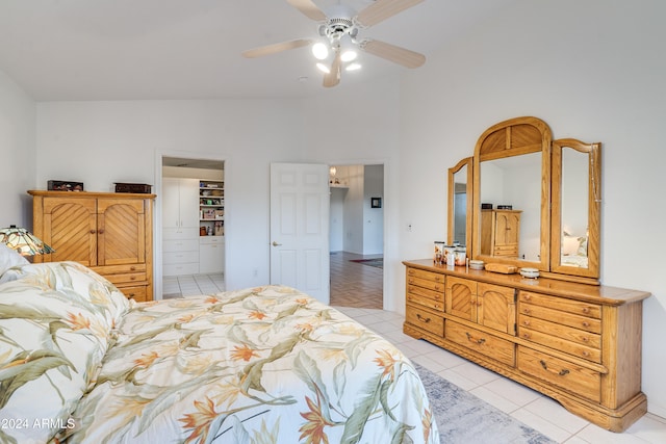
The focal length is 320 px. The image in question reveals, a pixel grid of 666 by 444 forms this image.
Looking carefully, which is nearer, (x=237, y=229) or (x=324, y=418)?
(x=324, y=418)

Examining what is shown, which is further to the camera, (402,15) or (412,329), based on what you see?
(412,329)

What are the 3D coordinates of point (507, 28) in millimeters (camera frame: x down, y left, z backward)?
(-1728, -1556, -2863)

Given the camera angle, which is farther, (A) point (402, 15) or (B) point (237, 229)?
(B) point (237, 229)

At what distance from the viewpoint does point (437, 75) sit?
11.8 ft

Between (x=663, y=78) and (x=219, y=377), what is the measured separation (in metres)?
2.99

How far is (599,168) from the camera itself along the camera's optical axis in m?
2.27

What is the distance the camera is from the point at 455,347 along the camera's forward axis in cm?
285

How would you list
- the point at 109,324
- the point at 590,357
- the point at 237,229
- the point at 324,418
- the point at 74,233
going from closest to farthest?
1. the point at 324,418
2. the point at 109,324
3. the point at 590,357
4. the point at 74,233
5. the point at 237,229

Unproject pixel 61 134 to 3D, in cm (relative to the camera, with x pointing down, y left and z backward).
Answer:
(-96, 299, -354)

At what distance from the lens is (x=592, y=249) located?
7.48 feet

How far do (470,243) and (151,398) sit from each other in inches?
116

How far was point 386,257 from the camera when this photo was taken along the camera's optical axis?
4.25 meters

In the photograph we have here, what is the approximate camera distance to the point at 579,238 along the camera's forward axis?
2381mm

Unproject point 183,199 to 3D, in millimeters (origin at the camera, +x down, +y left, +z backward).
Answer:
(-452, 2947, -6332)

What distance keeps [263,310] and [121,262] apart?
2264mm

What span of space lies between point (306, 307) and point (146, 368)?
3.04 feet

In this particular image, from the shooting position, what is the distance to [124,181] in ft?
12.5

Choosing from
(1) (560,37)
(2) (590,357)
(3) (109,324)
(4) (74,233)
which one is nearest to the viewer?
(3) (109,324)

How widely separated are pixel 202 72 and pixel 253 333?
2.89 meters

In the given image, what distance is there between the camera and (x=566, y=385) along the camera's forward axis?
6.79 feet

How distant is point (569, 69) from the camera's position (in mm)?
2436

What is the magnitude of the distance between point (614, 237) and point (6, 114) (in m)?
4.91
